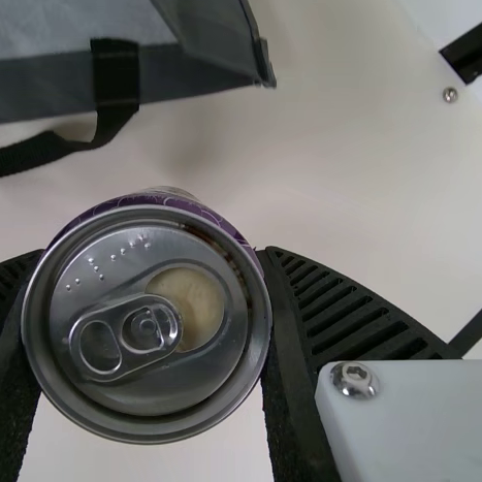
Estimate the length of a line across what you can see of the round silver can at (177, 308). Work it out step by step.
Physical span ≈ 5.4 cm
Edge pixels: (29, 358), (262, 280)
Apparent span = √((262 - 29)² + (358 - 280)²) = 246 px
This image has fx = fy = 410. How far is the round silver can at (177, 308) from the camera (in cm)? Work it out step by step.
Distance = focal length × physical span / apparent span = 410 × 5.4 / 246 = 9.0 cm
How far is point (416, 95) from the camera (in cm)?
35.5
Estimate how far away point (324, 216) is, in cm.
34.5
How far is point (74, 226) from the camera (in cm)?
9.1
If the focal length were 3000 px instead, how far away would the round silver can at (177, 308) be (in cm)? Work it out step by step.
Distance = focal length × physical span / apparent span = 3000 × 5.4 / 246 = 65.9 cm
